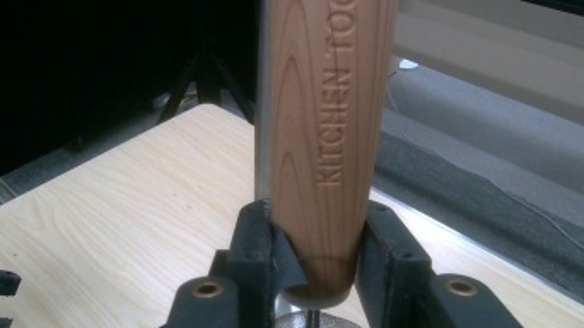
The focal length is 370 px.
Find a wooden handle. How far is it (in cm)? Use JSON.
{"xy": [332, 35], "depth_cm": 7.0}
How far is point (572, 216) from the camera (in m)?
1.580
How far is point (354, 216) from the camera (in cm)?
8.8
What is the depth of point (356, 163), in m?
0.082
